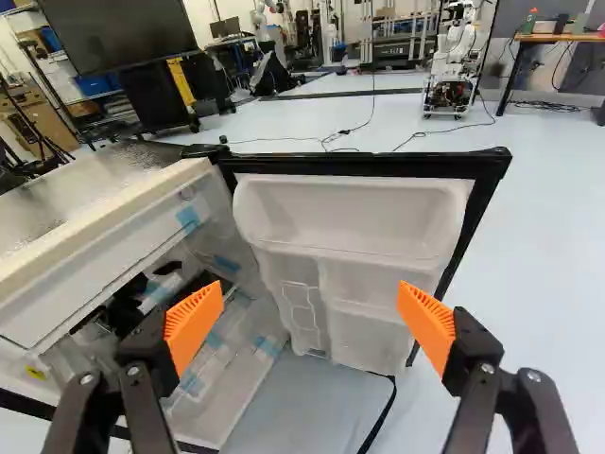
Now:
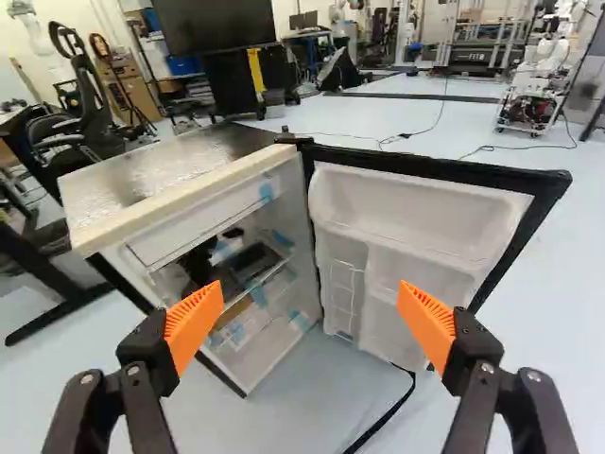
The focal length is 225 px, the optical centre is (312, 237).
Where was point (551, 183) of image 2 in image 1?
[490, 162]
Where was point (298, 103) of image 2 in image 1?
[234, 111]
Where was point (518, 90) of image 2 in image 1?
[437, 77]
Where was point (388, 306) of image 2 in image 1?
[353, 318]
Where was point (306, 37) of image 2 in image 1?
[231, 44]
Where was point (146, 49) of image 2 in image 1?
[47, 72]
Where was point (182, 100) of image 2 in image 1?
[102, 122]
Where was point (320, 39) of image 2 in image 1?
[246, 45]
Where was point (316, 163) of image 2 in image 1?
[237, 175]
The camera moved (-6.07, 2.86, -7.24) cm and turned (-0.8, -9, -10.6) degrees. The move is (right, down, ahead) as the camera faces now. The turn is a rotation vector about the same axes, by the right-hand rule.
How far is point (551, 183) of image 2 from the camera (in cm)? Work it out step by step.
Match in image 1: (490, 162)
Lens distortion: too large to triangulate
Depth by eye ~ 32.4 cm
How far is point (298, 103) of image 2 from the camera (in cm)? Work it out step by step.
Match in image 1: (234, 111)
Lens distortion: small
Without the rotation = (234, 111) rotated by (0.8, 9, 10.6) degrees = (295, 102)
Parallax in x = 295 - 298 = -3 px, too small to triangulate
Depth by eye ~ 434.0 cm
